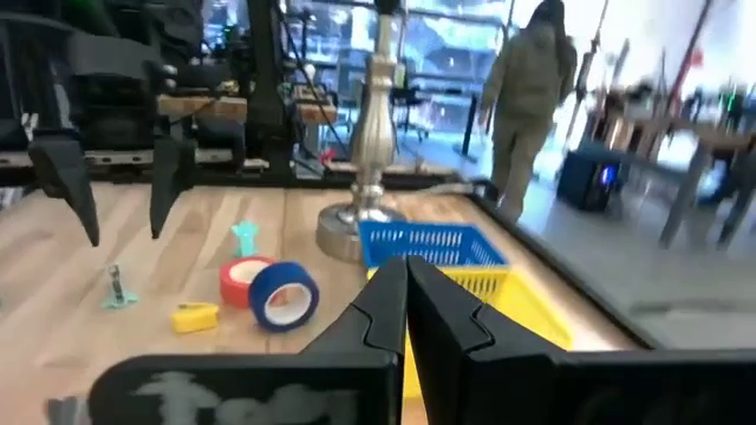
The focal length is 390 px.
**Question:** Suppose another picture is butted against this photo's right edge. Is the yellow tray located at (497, 285) nearer that shared border than the opposite edge? Answer in JSON.
**Answer:** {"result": "yes"}

**Question:** If you cut the picture in two and binned the half with the part of the yellow tray located at (497, 285), which half, left or right, did you bin? Answer in JSON.
**Answer:** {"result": "right"}

